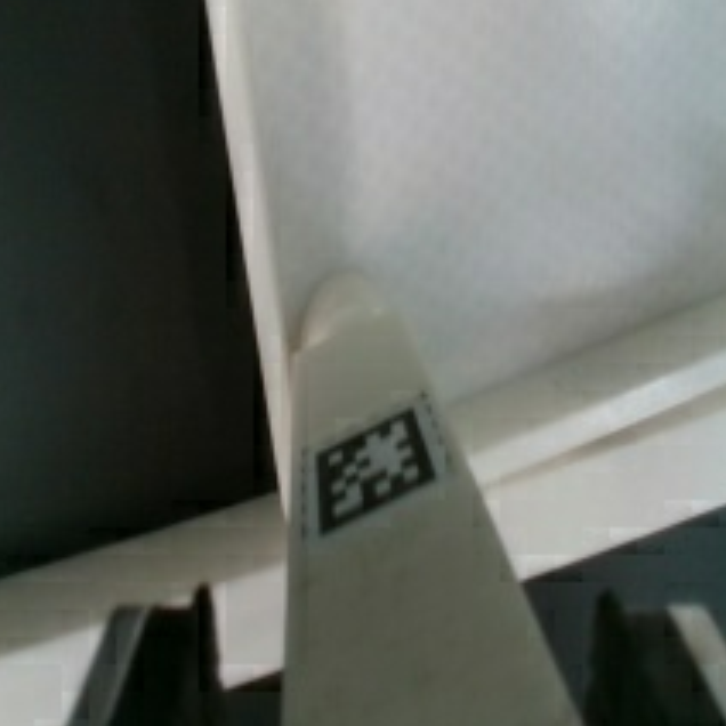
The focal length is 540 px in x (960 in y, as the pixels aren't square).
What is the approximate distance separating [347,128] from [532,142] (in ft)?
0.204

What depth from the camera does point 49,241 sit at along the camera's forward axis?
6.65 inches

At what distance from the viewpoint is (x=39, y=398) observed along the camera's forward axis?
177 millimetres

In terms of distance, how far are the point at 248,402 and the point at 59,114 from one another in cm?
7.5

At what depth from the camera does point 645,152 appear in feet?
0.611

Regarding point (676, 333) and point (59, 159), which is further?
point (676, 333)

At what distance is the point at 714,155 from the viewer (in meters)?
0.190

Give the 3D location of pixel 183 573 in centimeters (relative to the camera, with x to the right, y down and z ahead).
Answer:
(-5.7, 3.7, 17.2)

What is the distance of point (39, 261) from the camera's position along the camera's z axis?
16.9cm

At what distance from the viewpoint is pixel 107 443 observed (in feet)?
0.596

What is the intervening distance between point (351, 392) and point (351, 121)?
6.7 centimetres

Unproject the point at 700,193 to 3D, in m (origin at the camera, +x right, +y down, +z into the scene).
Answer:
(0.120, -0.034, 0.192)

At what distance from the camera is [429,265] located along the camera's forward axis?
184 millimetres

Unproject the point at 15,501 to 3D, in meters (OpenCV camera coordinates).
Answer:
(-0.115, 0.026, 0.181)

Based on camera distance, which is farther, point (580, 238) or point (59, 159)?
point (580, 238)

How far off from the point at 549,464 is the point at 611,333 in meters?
0.045

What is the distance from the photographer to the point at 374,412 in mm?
116

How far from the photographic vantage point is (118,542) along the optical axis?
0.616 ft

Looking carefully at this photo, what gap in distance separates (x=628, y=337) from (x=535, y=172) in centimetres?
5.1
